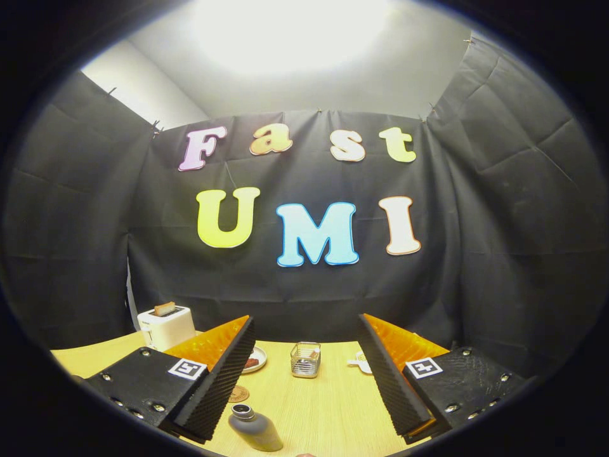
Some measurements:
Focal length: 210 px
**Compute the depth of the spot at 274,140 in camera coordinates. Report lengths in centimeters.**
97.2 cm.

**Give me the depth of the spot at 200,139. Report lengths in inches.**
Around 41.2 in.

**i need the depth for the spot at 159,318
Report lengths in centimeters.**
47.5 cm, roughly.

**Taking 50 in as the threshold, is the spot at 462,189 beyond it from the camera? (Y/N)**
N

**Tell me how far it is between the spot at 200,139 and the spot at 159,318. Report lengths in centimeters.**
111.5 cm

